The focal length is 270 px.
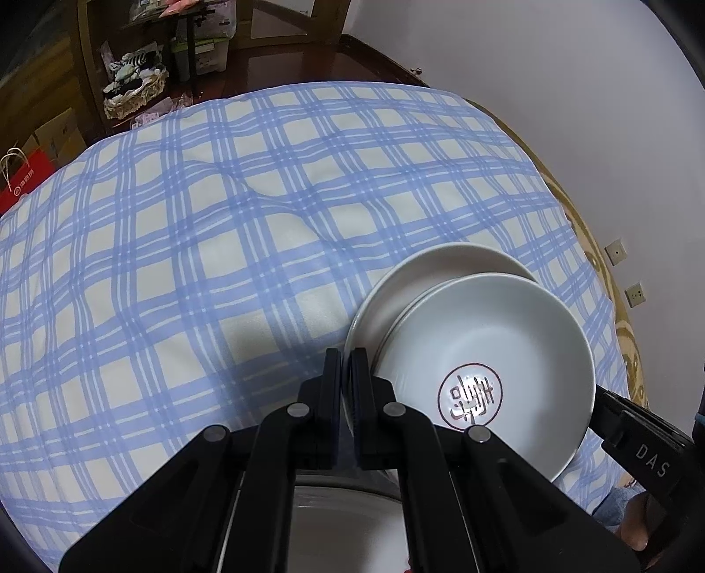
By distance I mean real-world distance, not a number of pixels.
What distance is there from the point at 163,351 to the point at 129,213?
12.0 cm

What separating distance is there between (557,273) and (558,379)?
173mm

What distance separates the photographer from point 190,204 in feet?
0.57

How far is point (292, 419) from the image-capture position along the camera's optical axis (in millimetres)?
73

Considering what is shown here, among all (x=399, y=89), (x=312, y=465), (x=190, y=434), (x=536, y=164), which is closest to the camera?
(x=312, y=465)

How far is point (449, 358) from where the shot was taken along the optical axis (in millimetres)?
139

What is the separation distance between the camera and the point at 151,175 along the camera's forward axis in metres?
0.17

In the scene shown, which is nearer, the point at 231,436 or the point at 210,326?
the point at 231,436

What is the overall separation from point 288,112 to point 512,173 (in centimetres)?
27.6

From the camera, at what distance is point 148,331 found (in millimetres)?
132

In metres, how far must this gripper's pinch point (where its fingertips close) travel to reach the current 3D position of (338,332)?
0.03

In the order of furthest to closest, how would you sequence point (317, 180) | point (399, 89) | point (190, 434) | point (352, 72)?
point (352, 72), point (399, 89), point (317, 180), point (190, 434)

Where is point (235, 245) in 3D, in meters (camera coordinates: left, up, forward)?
(0.073, 0.027, 0.165)

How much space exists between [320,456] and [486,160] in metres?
0.33

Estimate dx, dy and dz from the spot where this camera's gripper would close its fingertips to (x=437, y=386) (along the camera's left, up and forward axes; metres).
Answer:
(-0.049, -0.020, 0.007)

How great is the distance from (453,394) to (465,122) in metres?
0.35

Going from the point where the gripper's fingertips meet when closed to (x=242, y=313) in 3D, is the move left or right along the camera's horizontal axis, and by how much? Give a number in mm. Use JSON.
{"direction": "left", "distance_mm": 62}

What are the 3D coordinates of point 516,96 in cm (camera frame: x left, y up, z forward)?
(-71.3, 81.1, 77.2)

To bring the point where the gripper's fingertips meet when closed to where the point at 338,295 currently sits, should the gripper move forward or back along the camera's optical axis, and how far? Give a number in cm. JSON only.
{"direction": "forward", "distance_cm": 3.7}

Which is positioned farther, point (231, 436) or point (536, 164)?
point (536, 164)

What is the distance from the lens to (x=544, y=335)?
128mm

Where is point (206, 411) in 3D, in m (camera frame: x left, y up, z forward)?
(0.081, -0.071, 0.128)

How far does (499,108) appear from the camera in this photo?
880 mm

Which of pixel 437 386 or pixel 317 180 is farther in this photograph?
pixel 317 180

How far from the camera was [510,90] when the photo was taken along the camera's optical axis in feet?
2.56

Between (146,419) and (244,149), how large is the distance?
225mm

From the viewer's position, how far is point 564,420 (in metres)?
0.10
